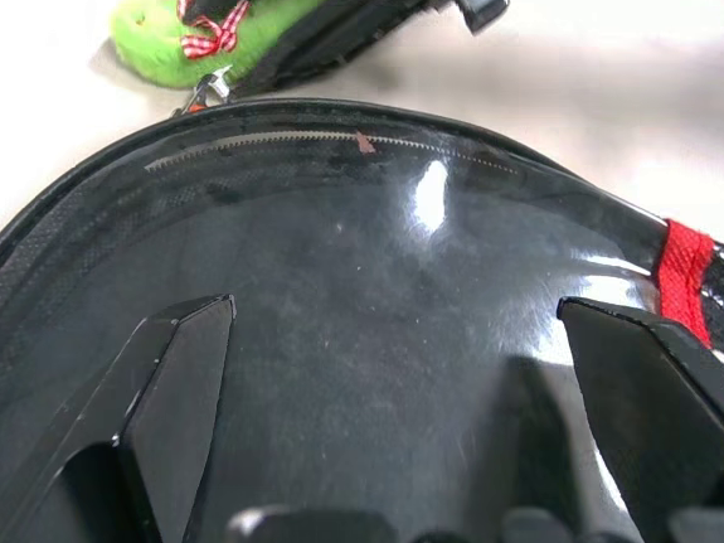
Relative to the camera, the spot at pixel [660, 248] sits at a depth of 13 centimetres.
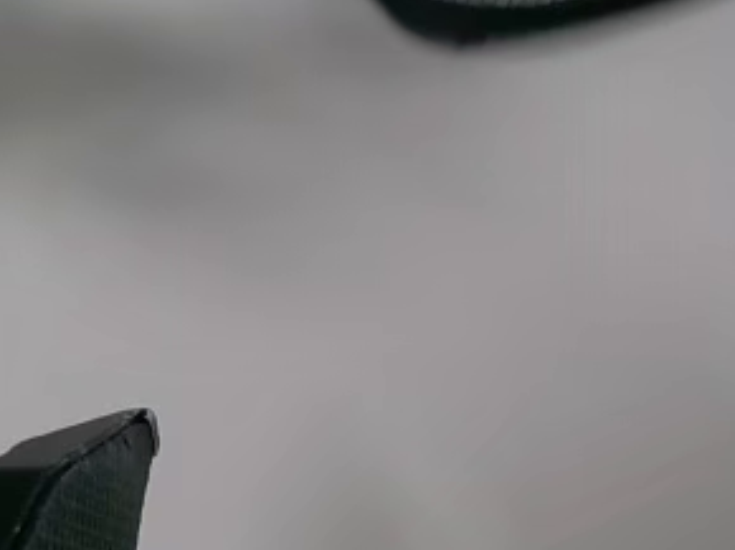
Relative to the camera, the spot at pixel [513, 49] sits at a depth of 27 centimetres.
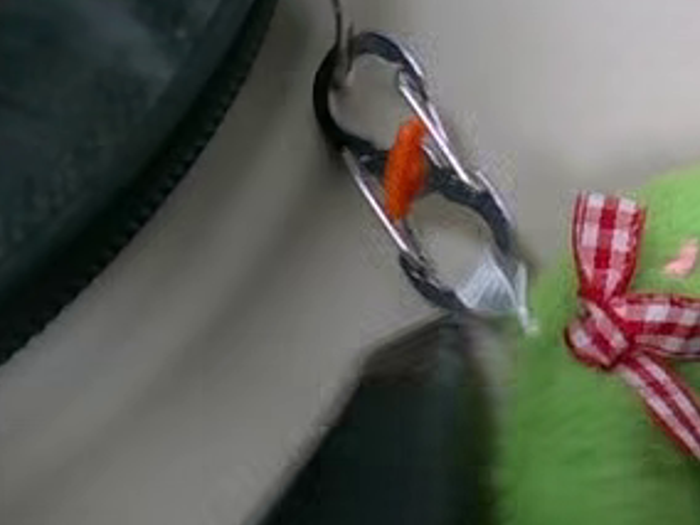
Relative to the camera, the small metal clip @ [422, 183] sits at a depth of 12 centimetres.
